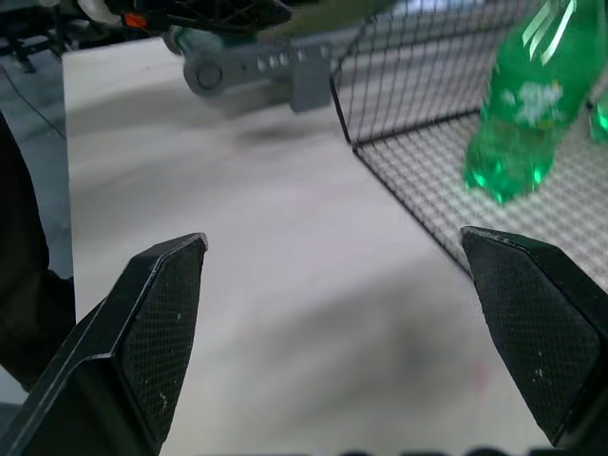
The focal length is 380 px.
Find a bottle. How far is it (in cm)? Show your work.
Position in the image: (552, 57)
Edge pixels: (493, 71), (577, 114)
Apparent span = √((577 - 493)² + (114 - 71)²) = 94 px
Real span ≈ 5.7 cm
Depth = focal length · real span / apparent span = 380 · 5.7 / 94 = 23.0 cm
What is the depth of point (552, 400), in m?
0.067
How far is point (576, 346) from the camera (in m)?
0.061
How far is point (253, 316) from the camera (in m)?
0.222
